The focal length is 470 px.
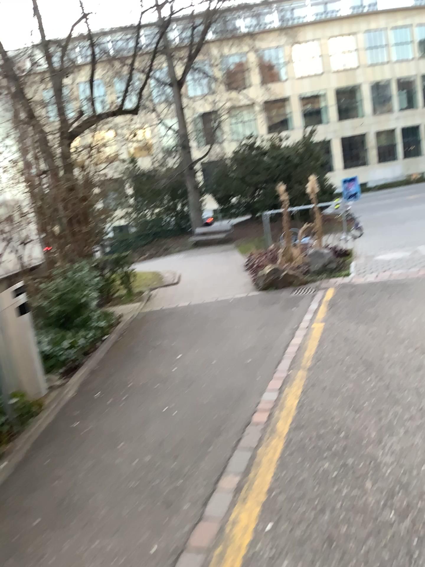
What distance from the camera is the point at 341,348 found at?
14.7 feet

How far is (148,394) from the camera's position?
4.11 metres

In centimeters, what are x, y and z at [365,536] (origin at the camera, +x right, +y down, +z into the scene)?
(66, 111, 202)

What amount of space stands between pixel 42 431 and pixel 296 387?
2011 millimetres

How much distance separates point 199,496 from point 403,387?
1742 mm

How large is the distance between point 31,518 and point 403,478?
1.96 meters

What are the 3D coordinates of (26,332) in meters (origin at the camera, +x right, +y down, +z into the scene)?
(-1.65, 0.49, 4.19)

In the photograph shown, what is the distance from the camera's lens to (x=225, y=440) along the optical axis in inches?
122

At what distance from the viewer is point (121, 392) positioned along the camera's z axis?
4266mm

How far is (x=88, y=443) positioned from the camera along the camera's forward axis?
3330mm

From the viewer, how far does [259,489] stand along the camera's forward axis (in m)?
2.49

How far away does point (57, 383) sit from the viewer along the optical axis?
4438mm

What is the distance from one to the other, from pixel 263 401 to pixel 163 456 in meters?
0.95

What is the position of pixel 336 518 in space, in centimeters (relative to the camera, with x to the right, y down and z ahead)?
(57, 111, 216)

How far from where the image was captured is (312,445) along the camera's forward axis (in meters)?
2.85

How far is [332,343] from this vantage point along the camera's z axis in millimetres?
4652
